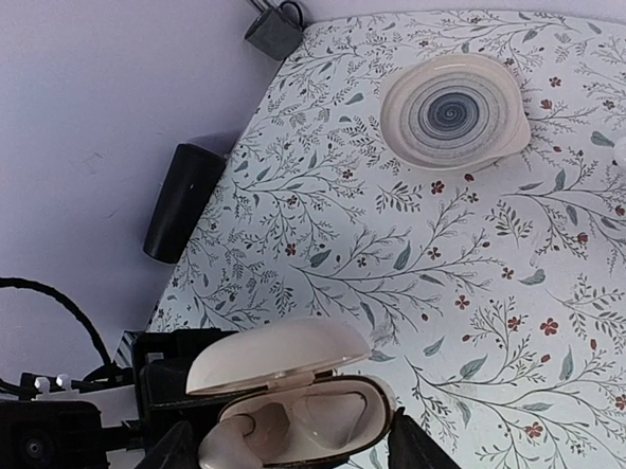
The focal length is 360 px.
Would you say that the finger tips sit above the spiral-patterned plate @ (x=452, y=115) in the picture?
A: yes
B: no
B
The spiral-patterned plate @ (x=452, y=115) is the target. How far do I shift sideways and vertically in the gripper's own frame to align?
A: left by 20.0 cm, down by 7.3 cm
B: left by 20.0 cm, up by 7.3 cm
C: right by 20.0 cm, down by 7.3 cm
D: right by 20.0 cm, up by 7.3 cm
D
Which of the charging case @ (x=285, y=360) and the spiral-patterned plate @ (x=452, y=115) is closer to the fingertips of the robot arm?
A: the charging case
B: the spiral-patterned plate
A
